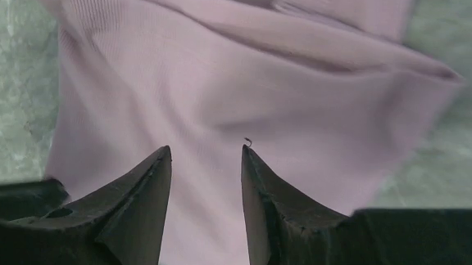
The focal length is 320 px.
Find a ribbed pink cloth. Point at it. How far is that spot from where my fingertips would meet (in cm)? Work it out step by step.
Where the fingertips would meet: at (204, 155), depth ≈ 14.9 cm
Ribbed pink cloth: at (174, 63), depth ≈ 18.9 cm
Ahead = object depth − fingertip depth = 18.9 − 14.9 = 4.0 cm
Right of the fingertips ≈ -1.9 cm
Down from the fingertips ≈ -4.9 cm
Straight-line distance = √(ahead² + right² + down²) = √(4.0² + (-1.9)² + (-4.9)²) = 6.6 cm
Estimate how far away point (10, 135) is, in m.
0.262
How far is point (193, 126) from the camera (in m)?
0.198
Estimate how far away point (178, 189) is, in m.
0.214
